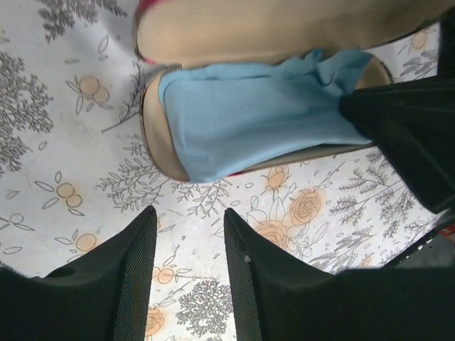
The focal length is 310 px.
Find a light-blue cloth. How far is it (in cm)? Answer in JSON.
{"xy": [251, 111], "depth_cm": 17.4}
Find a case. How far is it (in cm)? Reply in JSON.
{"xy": [197, 33], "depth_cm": 15.0}
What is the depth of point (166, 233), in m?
0.204
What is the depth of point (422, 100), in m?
0.142
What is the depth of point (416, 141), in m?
0.155
